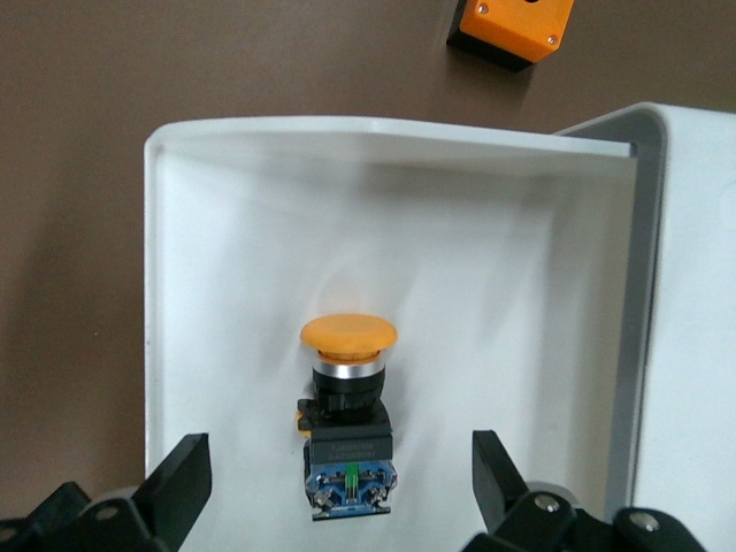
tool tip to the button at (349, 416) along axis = 1.4 centimetres
